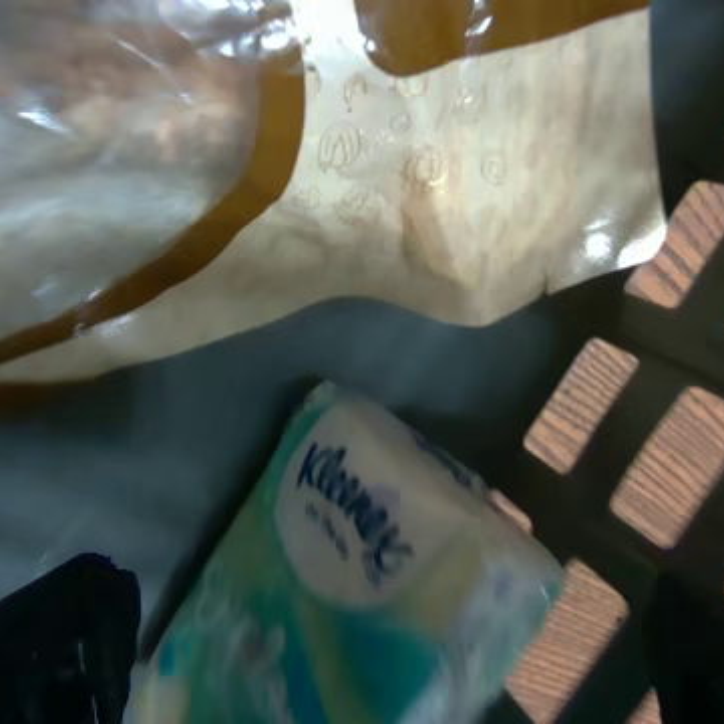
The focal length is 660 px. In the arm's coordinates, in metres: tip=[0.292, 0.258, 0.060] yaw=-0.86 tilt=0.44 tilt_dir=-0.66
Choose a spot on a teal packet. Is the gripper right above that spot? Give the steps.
Teal packet: at (358, 616)
Spot straight below the gripper: (372, 582)
Gap right in the picture ~ -0.002 m
Gap up in the picture ~ -0.006 m
Picture right, in the arm's axes = (cos(yaw), sin(yaw)) = (cos(-0.86), sin(-0.86)) = (0.652, -0.758)
Picture up, in the arm's axes = (-sin(yaw), cos(yaw)) = (0.758, 0.652)
Move = gap right * picture right + gap up * picture up = -0.002 * (0.652, -0.758) + (-0.006) * (0.758, 0.652) = (-0.006, -0.002) m
New position = tip + move = (0.292, 0.258) + (-0.006, -0.002) = (0.286, 0.256) m
Length of the move = sqrt((-0.006)**2 + (-0.002)**2) = 0.006 m
Lined up (within 0.02 m)? 0.006 < 0.02, so yes
